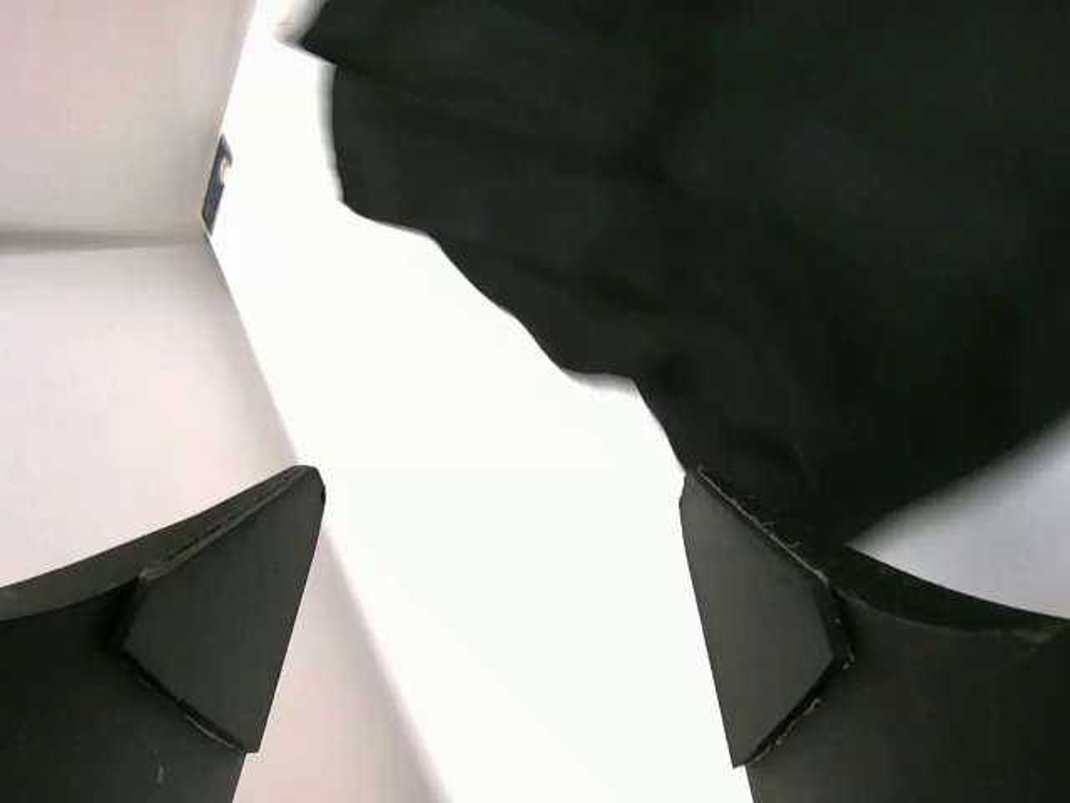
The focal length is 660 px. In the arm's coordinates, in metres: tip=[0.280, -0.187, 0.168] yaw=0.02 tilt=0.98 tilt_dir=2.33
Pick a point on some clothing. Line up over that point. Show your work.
Clothing: at (781, 213)
Spot straight below the gripper: (780, 390)
Gap right in the picture ≈ -0.003 m
Gap up in the picture ≈ 0.064 m
Picture right, in the arm's axes = (cos(yaw), sin(yaw)) = (cos(0.02), sin(0.02)) = (1.000, 0.020)
Picture up, in the arm's axes = (-sin(yaw), cos(yaw)) = (-0.020, 1.000)
Move = gap right × picture right + gap up × picture up = -0.003 × (1.000, 0.020) + 0.064 × (-0.020, 1.000) = (-0.004, 0.064) m
Goal = tip + move = (0.280, -0.187) + (-0.004, 0.064) = (0.276, -0.123) m
Distance to move = √((-0.004)² + 0.064²) = 0.064 m
Lined up before moving (within 0.02 m)? 0.064 ≥ 0.02, so no
